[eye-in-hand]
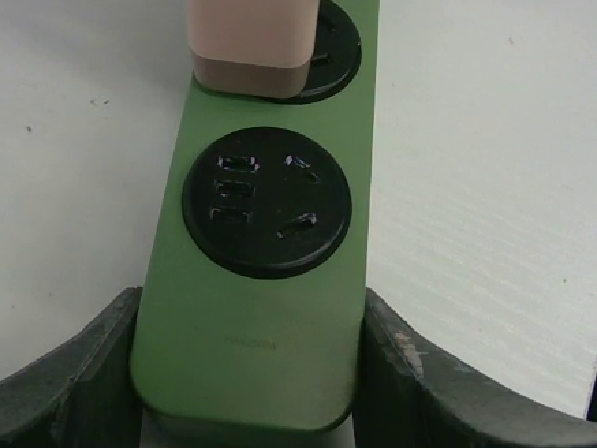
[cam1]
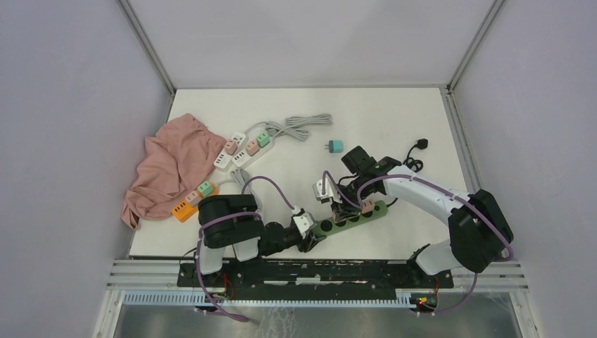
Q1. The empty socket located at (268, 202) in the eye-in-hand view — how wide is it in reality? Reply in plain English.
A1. roughly 0.036 metres

